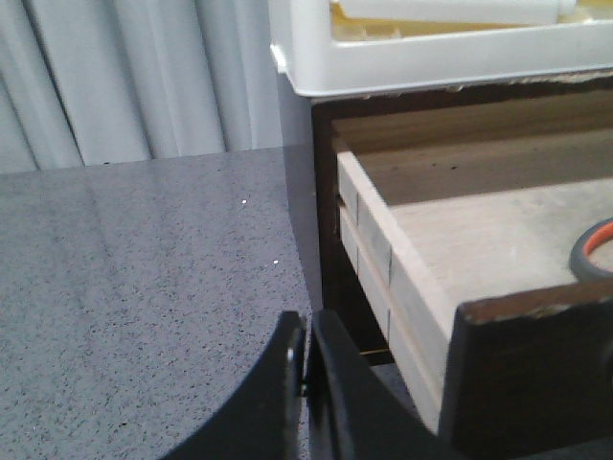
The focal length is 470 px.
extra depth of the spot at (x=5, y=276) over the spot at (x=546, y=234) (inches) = 8.2
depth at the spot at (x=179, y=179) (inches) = 27.4
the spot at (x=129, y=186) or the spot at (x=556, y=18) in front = spot at (x=556, y=18)
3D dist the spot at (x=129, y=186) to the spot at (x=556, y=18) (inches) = 22.7
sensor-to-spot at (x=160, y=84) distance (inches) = 28.7
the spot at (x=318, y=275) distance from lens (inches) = 12.9
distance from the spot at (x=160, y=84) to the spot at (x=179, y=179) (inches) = 6.1
